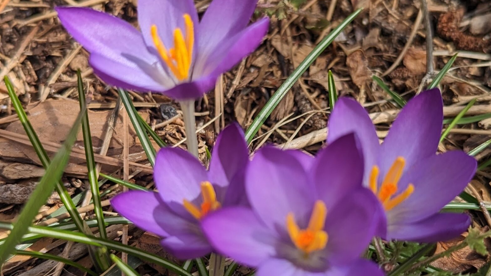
> Tell me which of the crocus flower cluster at 273,184 and the purple crocus flower at 172,35 sits nearer to the lens.
the crocus flower cluster
> Before I go further, how long is the crocus flower cluster at 273,184 (cm)?
11cm
